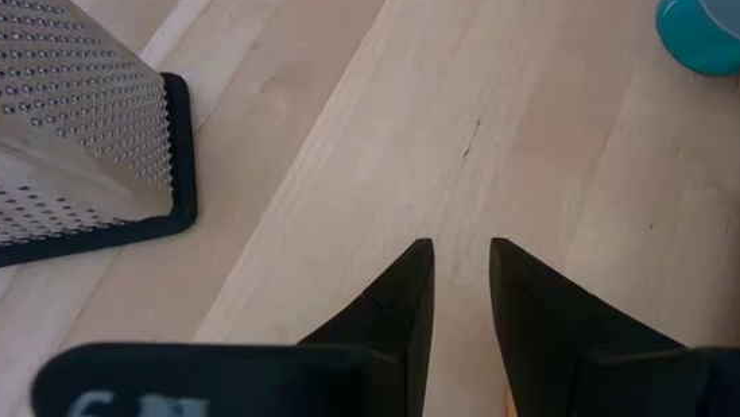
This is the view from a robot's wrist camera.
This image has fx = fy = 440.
### Compute the distance along the gripper's forward axis from the finger tips to the grater at pixel (72, 134). Measure in cm. A rough figure will do. Number only.
3

### Can you confirm the grater at pixel (72, 134) lies to the right of the end effector? True or false?
false

